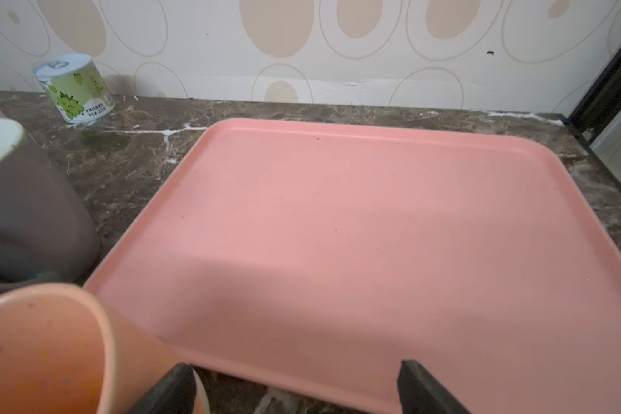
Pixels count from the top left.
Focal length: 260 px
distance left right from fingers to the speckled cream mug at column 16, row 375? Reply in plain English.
In the left-right direction, the speckled cream mug at column 16, row 375 is displaced from the claw by 11.0 centimeters left.
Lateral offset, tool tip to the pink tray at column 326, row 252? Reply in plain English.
To line the gripper up with the pink tray, it needs to move 2.7 centimeters right.
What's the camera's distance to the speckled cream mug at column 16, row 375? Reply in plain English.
Relative to the camera, the speckled cream mug at column 16, row 375 sits at a depth of 10.2 centimeters.
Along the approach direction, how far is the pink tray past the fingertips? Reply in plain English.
The forward distance from the fingertips along the approach axis to the pink tray is 12.0 centimeters.
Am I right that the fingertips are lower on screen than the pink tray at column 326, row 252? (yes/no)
Yes.
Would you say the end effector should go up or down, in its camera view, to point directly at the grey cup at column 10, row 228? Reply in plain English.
In the camera picture, the vertical way to aim at the grey cup at column 10, row 228 is up.
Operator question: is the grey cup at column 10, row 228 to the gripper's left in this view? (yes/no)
Yes
